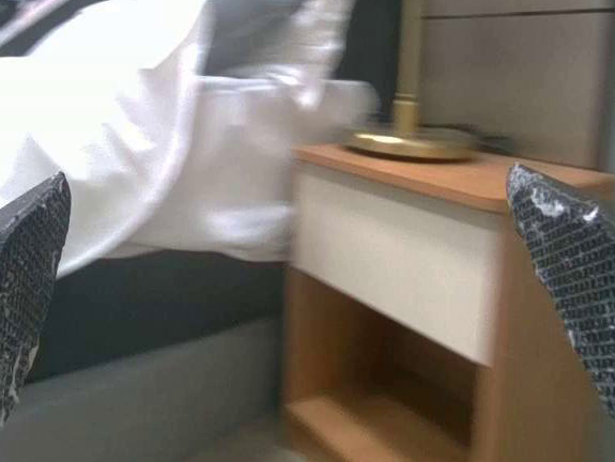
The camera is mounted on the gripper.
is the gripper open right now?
Yes, it's open.
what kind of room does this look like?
A bedroom.
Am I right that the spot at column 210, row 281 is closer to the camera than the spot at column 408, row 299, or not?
no
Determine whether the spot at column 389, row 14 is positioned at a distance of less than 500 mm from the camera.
no
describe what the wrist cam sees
A wooden nightstand with a white drawer front and an open shelf below stands beside a bed with white bedding hanging over its side. A brass-colored lamp base and pole sit on top of the nightstand. Two dark, textured gripper fingers show at the left and right edges, and the image is a bit blurry.
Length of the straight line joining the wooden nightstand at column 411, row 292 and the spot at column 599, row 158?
406 mm
